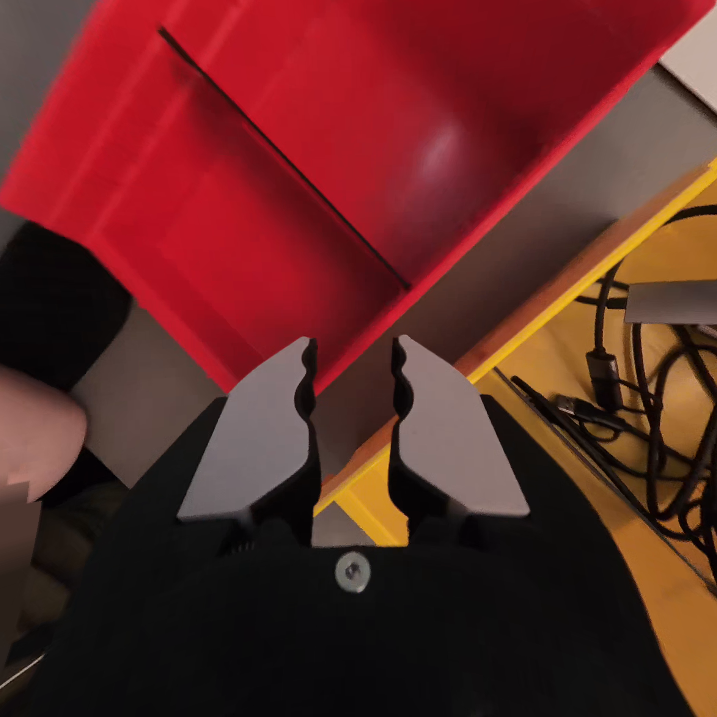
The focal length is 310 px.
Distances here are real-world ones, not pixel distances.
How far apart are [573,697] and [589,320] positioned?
0.800 feet

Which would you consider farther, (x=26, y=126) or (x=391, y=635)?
(x=26, y=126)

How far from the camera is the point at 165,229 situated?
268 mm

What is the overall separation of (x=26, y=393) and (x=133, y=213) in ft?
0.61

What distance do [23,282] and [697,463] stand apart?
0.53 m

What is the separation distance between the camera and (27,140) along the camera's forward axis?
0.17 m

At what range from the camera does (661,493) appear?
9.13 inches

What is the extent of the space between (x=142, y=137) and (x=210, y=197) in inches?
2.31

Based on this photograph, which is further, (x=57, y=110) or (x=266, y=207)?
(x=266, y=207)

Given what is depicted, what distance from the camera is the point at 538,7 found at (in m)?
0.15

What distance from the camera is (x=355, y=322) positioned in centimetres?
25.4

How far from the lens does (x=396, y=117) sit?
0.22 metres

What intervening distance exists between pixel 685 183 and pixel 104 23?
11.21 inches

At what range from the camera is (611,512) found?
9.54 inches

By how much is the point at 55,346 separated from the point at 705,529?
523 millimetres

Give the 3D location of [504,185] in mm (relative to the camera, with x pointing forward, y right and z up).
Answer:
(217, 104, 123)

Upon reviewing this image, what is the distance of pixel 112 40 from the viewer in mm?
160

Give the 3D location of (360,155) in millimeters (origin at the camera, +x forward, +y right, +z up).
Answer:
(232, 2, 154)

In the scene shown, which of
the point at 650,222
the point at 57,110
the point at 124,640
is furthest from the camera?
the point at 57,110

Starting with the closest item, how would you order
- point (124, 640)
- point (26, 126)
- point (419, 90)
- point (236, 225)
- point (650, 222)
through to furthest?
point (124, 640) → point (650, 222) → point (419, 90) → point (236, 225) → point (26, 126)

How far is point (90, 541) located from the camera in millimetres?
366

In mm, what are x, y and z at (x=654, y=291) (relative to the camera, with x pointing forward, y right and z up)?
(161, 155, 35)

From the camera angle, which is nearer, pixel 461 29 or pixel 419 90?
pixel 461 29
